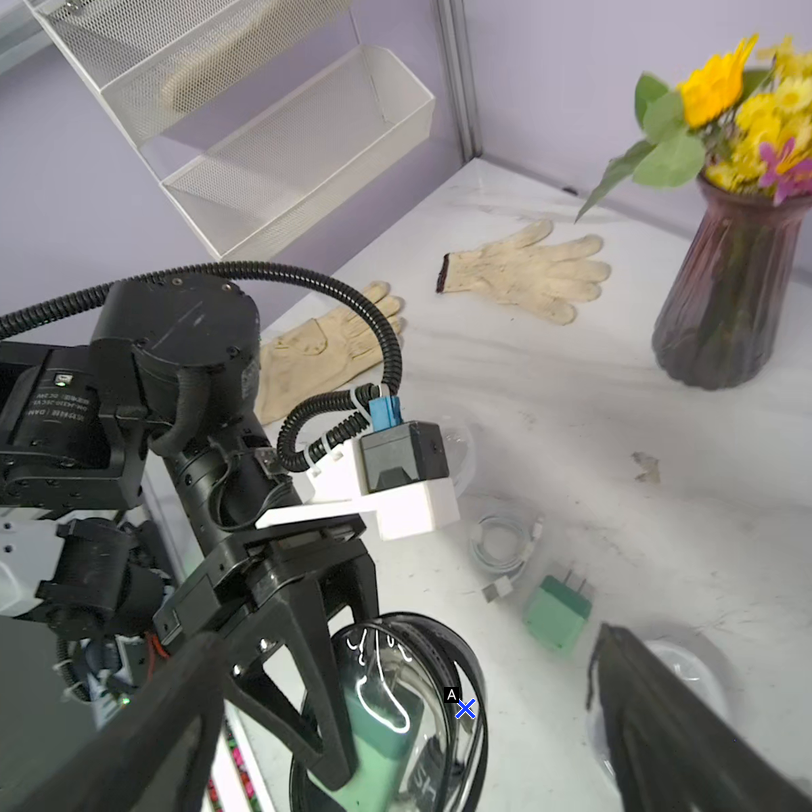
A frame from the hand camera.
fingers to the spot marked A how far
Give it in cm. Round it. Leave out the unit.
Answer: 13
